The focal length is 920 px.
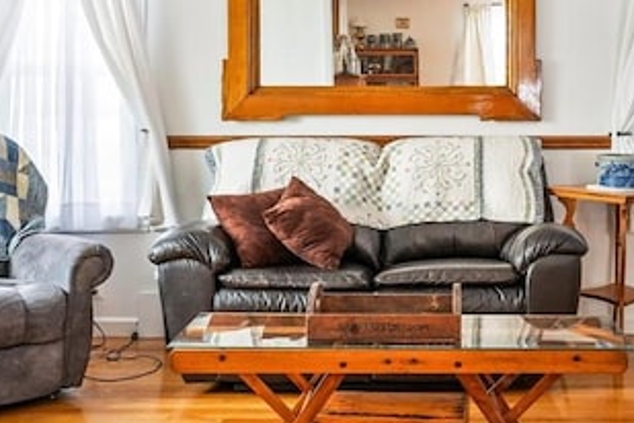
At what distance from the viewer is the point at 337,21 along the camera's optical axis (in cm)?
457

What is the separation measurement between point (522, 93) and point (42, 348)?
2.44 meters

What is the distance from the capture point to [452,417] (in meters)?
2.71

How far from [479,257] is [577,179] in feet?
2.91

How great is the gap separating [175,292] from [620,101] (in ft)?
7.51

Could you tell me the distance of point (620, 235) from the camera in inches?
160

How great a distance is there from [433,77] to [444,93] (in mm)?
103

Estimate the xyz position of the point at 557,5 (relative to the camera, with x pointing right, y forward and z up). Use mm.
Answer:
(1201, 4464, 1034)

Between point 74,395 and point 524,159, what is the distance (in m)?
2.16

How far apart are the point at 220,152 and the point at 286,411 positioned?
73.1 inches

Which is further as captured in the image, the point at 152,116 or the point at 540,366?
the point at 152,116

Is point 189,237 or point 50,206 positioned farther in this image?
point 50,206

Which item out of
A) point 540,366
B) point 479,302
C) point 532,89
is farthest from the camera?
point 532,89

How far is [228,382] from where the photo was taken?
12.6ft

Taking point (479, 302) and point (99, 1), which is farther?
point (99, 1)

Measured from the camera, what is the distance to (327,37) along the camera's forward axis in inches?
181

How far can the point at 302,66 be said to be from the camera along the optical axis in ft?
15.1

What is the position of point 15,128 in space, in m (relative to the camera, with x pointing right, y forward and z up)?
(-1.45, 4.70, 0.41)

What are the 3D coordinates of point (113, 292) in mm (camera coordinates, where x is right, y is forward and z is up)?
(-994, 4814, -394)

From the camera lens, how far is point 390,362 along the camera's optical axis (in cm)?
251

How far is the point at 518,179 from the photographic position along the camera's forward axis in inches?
165

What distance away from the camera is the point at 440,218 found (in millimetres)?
4165

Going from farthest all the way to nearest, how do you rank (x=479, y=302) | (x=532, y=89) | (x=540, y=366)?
1. (x=532, y=89)
2. (x=479, y=302)
3. (x=540, y=366)
